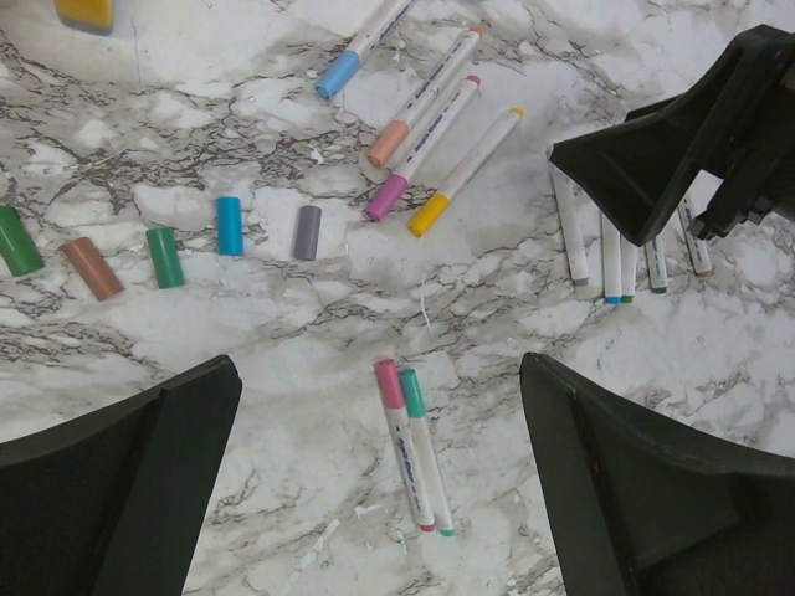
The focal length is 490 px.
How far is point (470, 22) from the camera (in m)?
0.331
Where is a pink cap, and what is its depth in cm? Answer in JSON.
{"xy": [388, 378], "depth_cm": 30.8}
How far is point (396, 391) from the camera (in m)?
0.310
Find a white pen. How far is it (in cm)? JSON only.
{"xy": [420, 433], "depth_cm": 32.4}
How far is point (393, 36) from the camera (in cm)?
30.4
